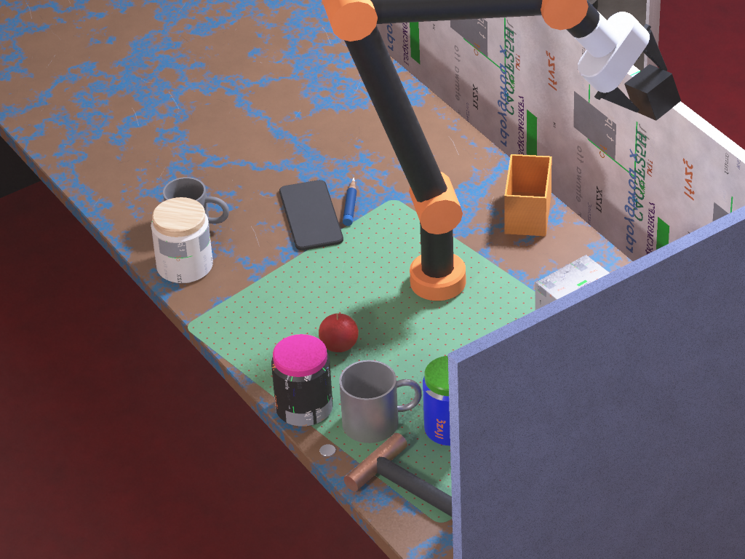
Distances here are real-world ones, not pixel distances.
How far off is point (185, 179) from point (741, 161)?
0.89 metres

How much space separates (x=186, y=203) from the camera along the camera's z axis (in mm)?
3729

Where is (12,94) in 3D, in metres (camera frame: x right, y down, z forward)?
(-0.626, -0.322, 4.145)

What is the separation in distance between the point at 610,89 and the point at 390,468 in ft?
2.11

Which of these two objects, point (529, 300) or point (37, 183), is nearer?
point (529, 300)

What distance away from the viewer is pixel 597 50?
11.349 ft

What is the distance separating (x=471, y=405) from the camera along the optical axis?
2925 mm

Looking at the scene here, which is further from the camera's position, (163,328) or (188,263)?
(163,328)

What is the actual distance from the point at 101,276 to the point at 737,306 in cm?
191.0

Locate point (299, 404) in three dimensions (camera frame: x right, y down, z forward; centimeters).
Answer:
(-10.6, 18.2, 346.9)

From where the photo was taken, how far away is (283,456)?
14.299 ft

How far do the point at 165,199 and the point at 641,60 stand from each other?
1505 millimetres

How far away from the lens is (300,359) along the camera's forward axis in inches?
135.60

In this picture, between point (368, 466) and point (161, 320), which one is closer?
point (368, 466)

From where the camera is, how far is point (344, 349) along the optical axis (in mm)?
3599

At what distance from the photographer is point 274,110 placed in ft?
13.39

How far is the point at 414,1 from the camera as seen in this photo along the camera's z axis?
3.34 meters
